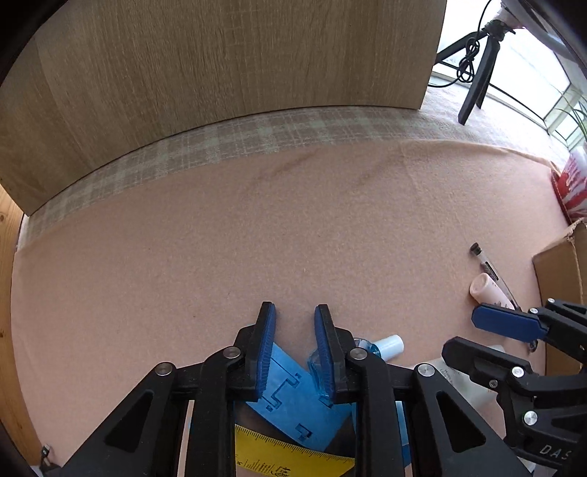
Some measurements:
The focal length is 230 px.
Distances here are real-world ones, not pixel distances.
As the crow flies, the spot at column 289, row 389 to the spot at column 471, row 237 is 18.1 cm.
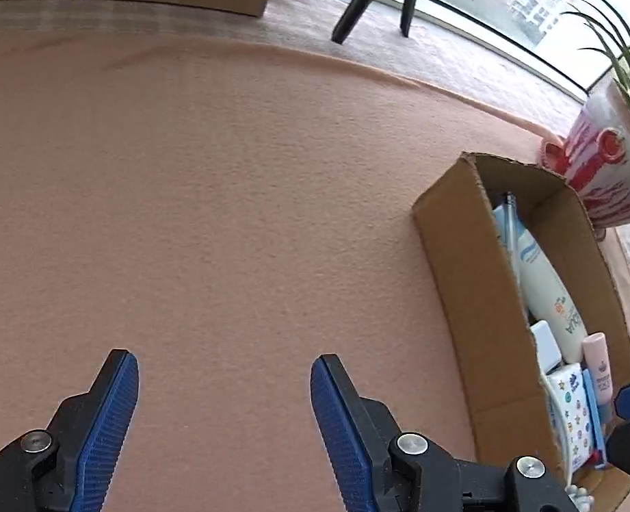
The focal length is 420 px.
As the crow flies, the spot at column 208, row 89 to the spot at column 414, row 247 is 17.7 cm.
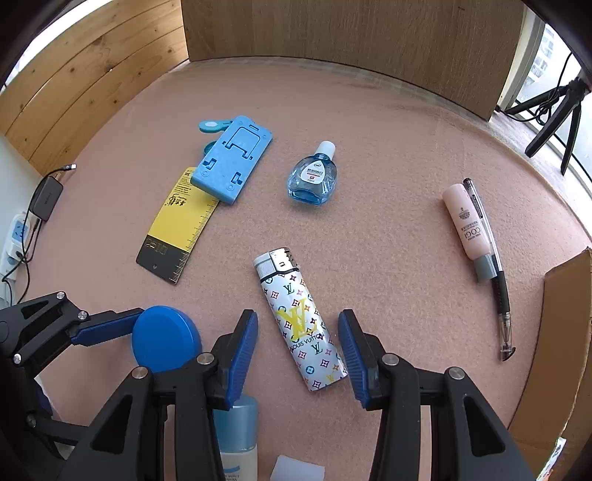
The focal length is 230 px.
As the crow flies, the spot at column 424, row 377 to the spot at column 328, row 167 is 13.3 cm.
